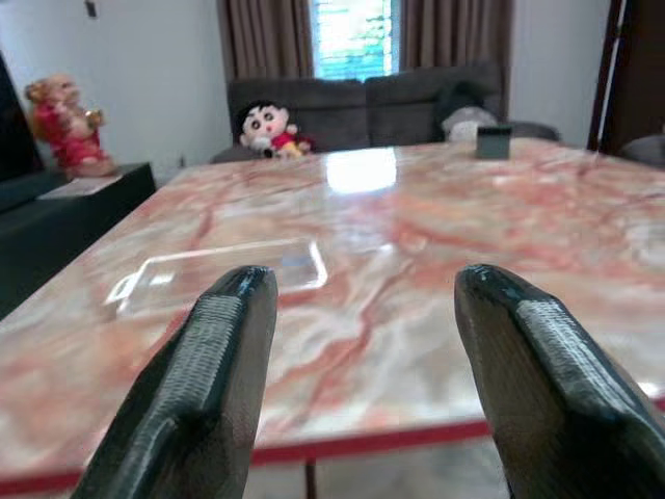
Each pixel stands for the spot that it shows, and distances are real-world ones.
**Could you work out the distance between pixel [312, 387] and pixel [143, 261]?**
Approx. 32.1 cm.

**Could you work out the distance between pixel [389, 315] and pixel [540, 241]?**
Approx. 22.2 cm.

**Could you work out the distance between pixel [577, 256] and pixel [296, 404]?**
Approx. 32.5 cm.

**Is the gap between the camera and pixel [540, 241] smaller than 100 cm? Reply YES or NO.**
YES.

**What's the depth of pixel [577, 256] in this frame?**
Approx. 42.4 cm.

